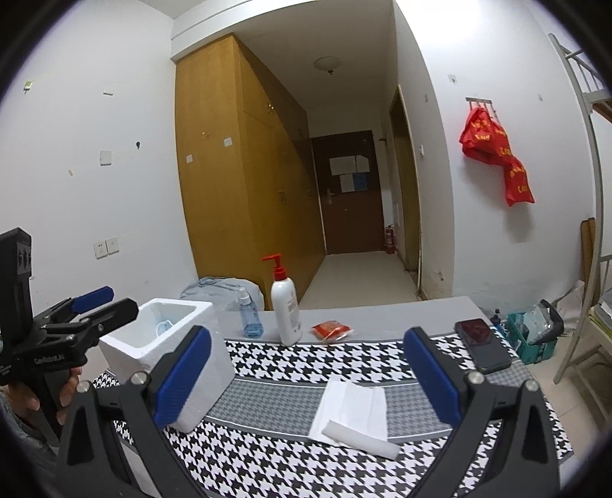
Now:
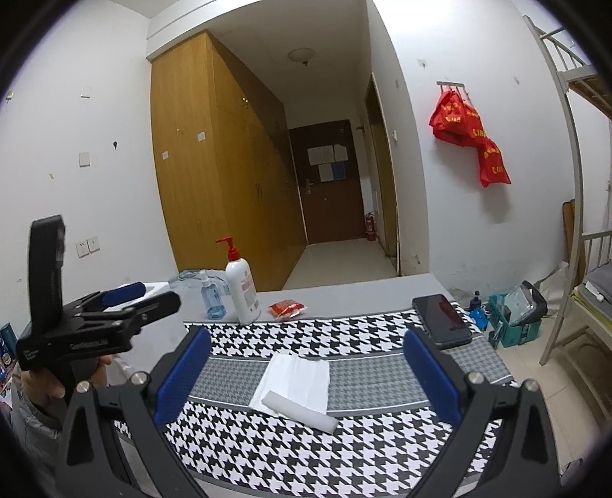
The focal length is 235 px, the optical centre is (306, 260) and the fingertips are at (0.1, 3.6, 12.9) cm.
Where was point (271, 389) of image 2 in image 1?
[331, 418]
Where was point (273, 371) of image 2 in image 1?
[329, 399]
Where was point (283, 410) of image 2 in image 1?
[344, 439]
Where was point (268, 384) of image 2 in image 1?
[325, 412]
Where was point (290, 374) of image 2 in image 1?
[346, 401]
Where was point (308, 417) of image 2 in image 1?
[370, 445]
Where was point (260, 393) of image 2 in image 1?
[318, 423]
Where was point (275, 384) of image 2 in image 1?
[334, 413]
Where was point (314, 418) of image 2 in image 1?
[376, 445]
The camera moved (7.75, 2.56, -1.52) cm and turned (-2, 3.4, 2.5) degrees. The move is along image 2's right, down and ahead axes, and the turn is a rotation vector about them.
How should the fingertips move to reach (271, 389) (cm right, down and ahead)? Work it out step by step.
Same point in image 1: (331, 418)
Lens distortion: too large to triangulate
Depth ≈ 30.3 cm
Right of the camera ≈ -5.1 cm
Down from the camera ≈ 18.7 cm
From the fingertips = (right, down, depth) - fingertips = (-5.1, 18.7, 30.3) - (0.1, 3.6, 12.9) = (-5.2, 15.1, 17.4) cm
Is that point where the fingertips would close? no
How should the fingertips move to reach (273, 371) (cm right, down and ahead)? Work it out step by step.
Same point in image 1: (329, 399)
Lens distortion: too large to triangulate
Depth ≈ 33.5 cm
Right of the camera ≈ -5.1 cm
Down from the camera ≈ 17.3 cm
From the fingertips = (right, down, depth) - fingertips = (-5.1, 17.3, 33.5) - (0.1, 3.6, 12.9) = (-5.2, 13.7, 20.6) cm
Is that point where the fingertips would close? no
